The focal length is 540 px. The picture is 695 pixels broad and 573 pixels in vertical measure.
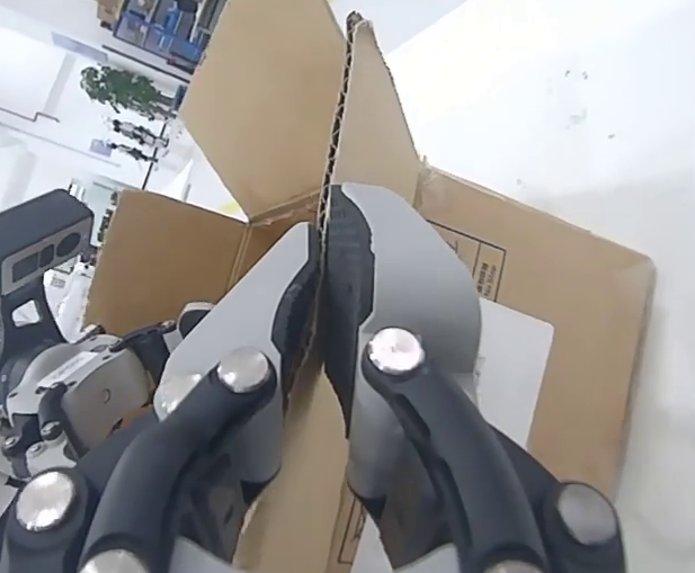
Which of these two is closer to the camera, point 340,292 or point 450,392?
point 450,392

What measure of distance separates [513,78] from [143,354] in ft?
1.224

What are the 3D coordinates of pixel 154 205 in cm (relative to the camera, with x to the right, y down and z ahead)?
(-15.3, -6.2, 41.3)

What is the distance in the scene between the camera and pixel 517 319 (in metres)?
0.241

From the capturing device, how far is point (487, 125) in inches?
18.93

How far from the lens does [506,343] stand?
9.41 inches

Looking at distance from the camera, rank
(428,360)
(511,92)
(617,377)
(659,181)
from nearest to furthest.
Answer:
(428,360)
(617,377)
(659,181)
(511,92)

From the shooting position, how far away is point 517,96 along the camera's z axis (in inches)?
17.68

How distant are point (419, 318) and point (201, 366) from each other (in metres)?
0.037

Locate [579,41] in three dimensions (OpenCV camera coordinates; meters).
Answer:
(0.176, -0.186, 0.396)

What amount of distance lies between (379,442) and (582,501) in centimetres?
3.0

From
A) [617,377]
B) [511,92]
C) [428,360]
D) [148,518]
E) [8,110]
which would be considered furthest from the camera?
[8,110]

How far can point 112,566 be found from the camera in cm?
6.0

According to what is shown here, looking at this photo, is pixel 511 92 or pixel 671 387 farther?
pixel 511 92

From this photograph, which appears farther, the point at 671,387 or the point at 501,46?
the point at 501,46

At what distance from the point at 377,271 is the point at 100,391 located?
26.4 centimetres

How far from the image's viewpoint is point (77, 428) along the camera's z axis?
29.0cm

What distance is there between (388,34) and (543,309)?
2470 millimetres

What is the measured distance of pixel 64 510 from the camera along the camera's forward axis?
68mm

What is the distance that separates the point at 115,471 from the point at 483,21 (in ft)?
1.860

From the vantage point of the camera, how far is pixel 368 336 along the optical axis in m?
0.091

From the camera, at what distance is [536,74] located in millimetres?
432

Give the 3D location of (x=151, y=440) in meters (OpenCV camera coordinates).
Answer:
(-0.027, 0.021, 0.075)
